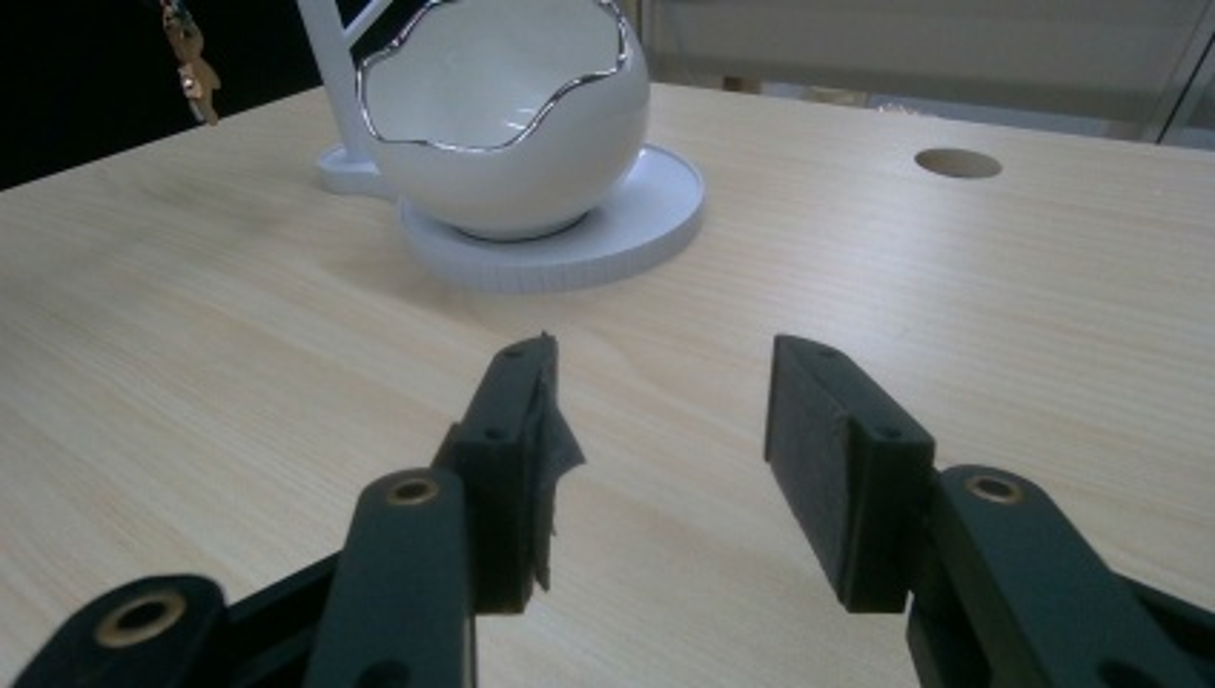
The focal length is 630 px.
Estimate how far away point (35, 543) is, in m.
0.193
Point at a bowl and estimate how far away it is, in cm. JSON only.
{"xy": [502, 93], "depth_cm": 33.4}
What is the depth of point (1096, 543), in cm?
17.7
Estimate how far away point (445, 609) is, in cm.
5.2
